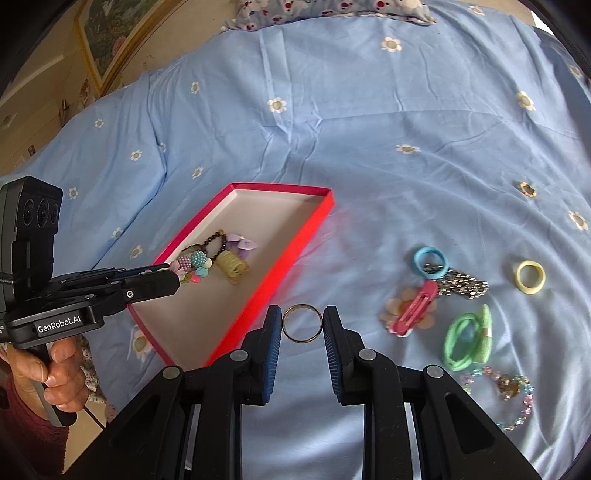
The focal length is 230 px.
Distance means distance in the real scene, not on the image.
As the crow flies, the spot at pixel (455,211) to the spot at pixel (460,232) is 29mm.
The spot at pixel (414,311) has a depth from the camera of 169mm.
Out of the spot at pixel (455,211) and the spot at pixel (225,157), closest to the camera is the spot at pixel (455,211).
